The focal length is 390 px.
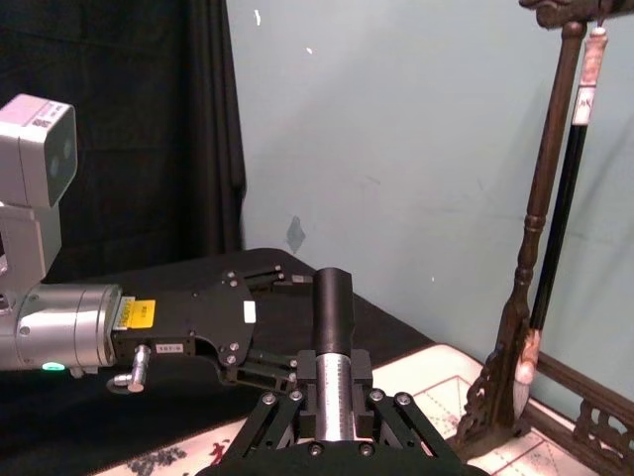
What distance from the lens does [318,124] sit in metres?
0.648

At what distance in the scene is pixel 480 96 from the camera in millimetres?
407

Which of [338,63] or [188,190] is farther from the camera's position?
[188,190]

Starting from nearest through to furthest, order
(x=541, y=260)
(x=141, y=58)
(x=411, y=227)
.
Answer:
(x=541, y=260) < (x=411, y=227) < (x=141, y=58)

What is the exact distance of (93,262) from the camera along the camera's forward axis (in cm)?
81.2

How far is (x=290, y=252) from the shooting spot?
791 millimetres

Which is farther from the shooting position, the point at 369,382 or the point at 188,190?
the point at 188,190

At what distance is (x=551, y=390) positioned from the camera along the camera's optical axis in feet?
1.206

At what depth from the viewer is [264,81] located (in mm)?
770

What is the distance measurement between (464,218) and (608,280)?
0.151 metres

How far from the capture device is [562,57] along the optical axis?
23.9 centimetres

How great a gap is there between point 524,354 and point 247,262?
54.5 cm

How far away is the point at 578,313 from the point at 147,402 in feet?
1.365

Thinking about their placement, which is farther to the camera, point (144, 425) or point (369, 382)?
point (144, 425)

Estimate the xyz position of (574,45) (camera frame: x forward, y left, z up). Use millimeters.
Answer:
(233, -156, 116)

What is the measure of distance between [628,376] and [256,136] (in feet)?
2.372

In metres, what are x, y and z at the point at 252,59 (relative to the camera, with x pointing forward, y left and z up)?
(0.798, 0.128, 0.368)

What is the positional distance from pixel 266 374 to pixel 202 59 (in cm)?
76.0

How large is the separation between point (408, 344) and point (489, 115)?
0.278 m

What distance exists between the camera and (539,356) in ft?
0.919

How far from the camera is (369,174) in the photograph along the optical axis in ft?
1.852

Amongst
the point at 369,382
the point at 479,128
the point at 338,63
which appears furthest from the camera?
the point at 338,63

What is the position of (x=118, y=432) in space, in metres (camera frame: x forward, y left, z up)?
(0.342, 0.174, -0.172)
